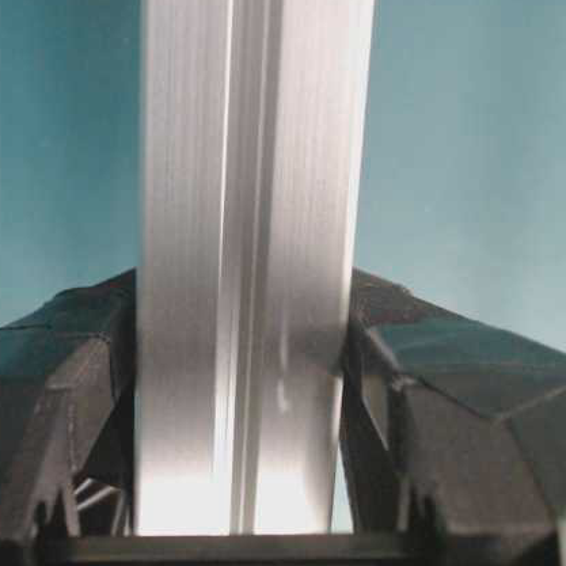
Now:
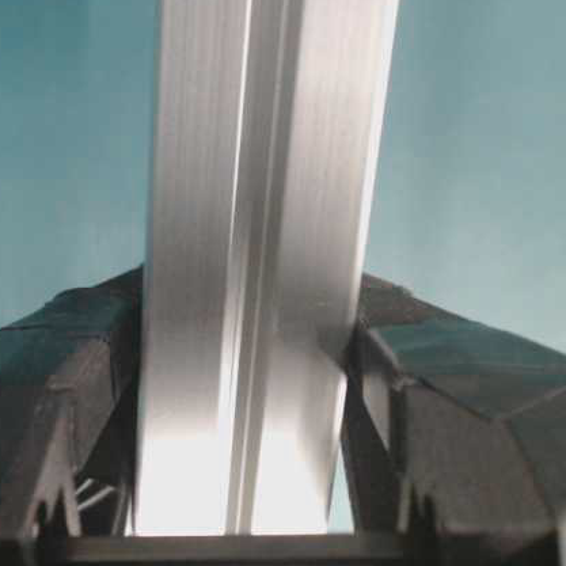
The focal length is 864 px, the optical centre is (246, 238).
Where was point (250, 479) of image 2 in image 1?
moved
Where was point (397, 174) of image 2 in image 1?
[431, 255]
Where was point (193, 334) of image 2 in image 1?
moved
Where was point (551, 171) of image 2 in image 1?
out of view
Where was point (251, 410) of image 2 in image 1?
moved
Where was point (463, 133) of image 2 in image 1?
[522, 197]
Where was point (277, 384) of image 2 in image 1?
moved
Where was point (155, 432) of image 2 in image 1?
moved
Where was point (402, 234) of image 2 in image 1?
hidden
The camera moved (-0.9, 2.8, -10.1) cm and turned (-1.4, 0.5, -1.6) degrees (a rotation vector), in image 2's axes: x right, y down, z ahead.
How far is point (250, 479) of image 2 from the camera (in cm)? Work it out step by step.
Match in image 1: it moved, so can't triangulate
Estimated depth ≈ 12.7 cm
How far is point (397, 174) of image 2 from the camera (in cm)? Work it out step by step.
Match in image 1: (431, 255)
Lens distortion: small
Without the rotation = (431, 255) rotated by (1.4, -0.5, 1.6) degrees = (423, 239)
Parallax in y = 239 − 174 = 65 px
Pixels from centre = 239 − 238 = 1 px
Depth = (focal length × move down − pixels from centre × move ahead) / parallax = (864 × 2.8 − 1 × (-10.1)) / 65 = (2419.2 − (-10.1)) / 65 = 2429.3 / 65 = 37.4 cm
